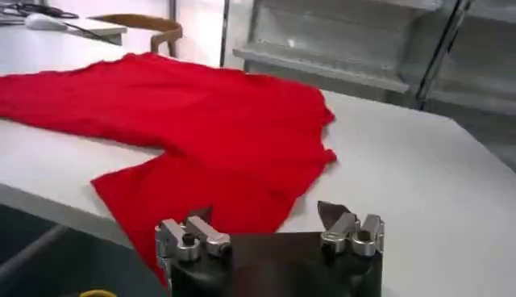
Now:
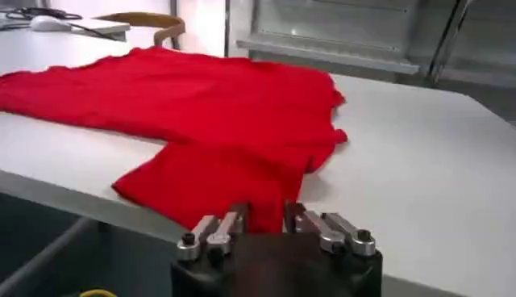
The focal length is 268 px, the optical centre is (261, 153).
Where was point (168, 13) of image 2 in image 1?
[167, 17]
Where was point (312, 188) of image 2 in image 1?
[299, 211]
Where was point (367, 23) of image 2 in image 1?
[361, 40]
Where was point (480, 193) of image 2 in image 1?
[460, 220]
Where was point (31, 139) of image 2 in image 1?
[17, 144]
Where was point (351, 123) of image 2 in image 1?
[339, 141]
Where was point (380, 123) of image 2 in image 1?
[369, 145]
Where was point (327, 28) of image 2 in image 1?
[323, 43]
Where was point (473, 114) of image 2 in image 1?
[458, 138]
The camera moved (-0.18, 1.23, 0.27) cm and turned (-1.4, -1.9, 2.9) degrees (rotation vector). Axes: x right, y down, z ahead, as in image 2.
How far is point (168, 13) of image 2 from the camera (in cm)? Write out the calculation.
Match in image 1: (167, 17)
Lens distortion: small
Without the rotation = (167, 17) rotated by (1.4, 1.9, -2.9) degrees = (169, 15)
Shift in y = 15 - 13 = 2 px, too small to triangulate
Estimated depth ≈ 186.1 cm
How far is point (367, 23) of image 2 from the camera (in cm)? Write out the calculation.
Match in image 1: (361, 40)
Lens distortion: small
Without the rotation = (361, 40) rotated by (1.4, 1.9, -2.9) degrees = (366, 25)
Shift in y = 25 - 23 = 2 px, too small to triangulate
Estimated depth ≈ 150.3 cm
